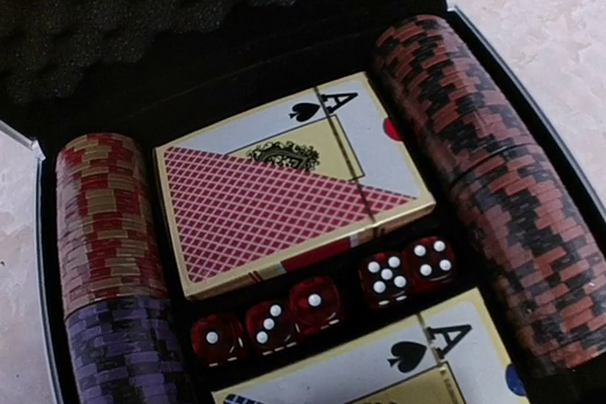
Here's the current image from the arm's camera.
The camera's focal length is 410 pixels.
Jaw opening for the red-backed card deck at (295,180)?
Somewhere near 89mm.

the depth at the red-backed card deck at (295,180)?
I'd estimate 140mm.

